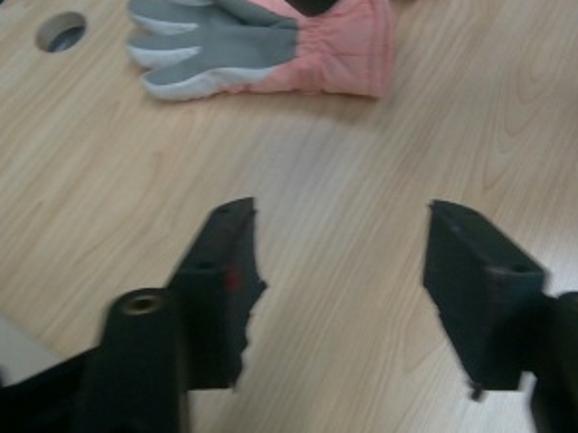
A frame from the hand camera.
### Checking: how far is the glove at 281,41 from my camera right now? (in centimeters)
29.7 cm

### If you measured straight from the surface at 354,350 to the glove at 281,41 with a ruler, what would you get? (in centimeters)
21.4 cm

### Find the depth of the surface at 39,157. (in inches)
13.3 in

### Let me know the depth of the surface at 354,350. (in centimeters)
24.5 cm

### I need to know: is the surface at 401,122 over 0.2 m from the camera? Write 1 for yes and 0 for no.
1

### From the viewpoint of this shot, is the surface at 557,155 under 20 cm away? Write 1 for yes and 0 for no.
0

